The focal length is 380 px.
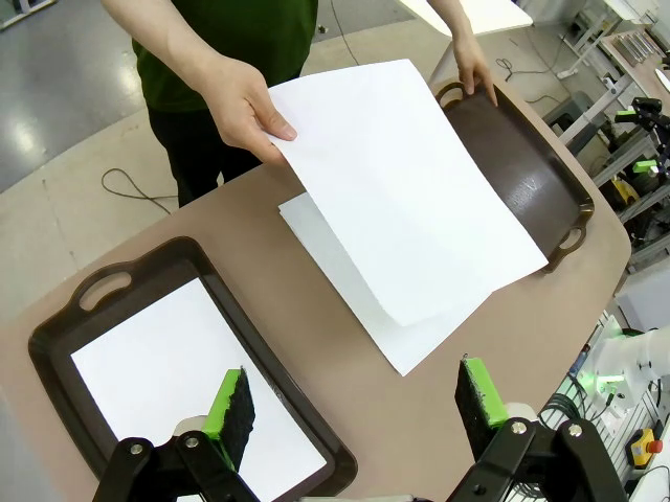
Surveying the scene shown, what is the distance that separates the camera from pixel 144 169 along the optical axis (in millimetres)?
1476

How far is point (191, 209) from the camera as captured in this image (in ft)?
1.717

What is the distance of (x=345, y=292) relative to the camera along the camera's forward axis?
53.0cm

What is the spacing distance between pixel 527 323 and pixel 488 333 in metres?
0.088

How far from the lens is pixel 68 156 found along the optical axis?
141.2cm

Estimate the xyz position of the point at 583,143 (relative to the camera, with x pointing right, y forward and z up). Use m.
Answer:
(1.459, 1.805, 0.647)

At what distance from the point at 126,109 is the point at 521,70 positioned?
266.3 centimetres

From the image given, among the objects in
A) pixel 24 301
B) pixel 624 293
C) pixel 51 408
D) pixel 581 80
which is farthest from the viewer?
pixel 581 80

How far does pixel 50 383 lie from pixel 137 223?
1144mm

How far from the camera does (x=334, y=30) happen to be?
203.4 cm

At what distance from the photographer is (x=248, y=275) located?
0.508 meters

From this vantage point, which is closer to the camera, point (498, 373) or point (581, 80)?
point (498, 373)

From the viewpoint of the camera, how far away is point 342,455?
432 mm

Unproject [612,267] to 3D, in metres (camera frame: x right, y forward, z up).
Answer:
(0.627, 0.686, -0.028)

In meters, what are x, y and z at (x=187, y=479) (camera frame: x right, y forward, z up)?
(-0.045, 0.096, -0.069)

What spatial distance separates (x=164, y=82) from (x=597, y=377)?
3.667ft

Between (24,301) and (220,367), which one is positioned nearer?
(220,367)

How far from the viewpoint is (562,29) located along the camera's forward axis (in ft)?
9.898

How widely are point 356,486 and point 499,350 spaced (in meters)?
0.304

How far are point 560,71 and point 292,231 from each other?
10.632 ft

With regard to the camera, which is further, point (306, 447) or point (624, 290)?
point (624, 290)

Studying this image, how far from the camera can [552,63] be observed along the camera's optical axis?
259.1cm

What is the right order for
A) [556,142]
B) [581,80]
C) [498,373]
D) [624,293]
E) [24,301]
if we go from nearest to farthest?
[498,373] < [556,142] < [24,301] < [624,293] < [581,80]
